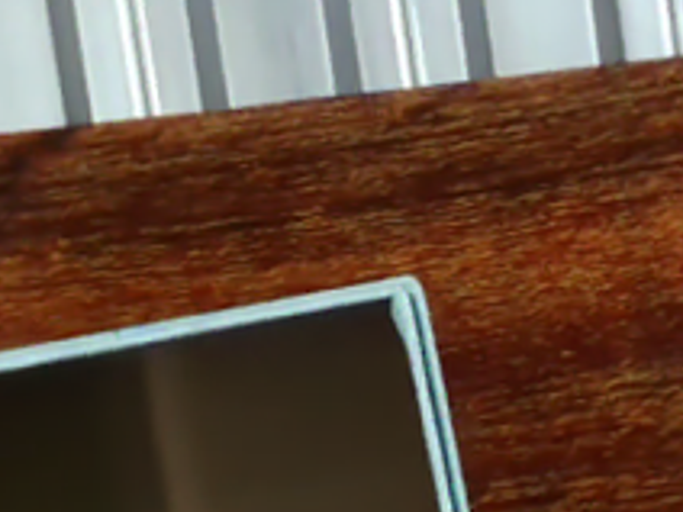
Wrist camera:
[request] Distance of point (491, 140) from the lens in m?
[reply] 0.441
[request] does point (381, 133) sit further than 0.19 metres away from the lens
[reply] Yes
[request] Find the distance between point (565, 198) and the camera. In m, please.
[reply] 0.439
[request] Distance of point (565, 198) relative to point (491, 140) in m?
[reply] 0.028
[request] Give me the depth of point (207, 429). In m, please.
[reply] 0.429
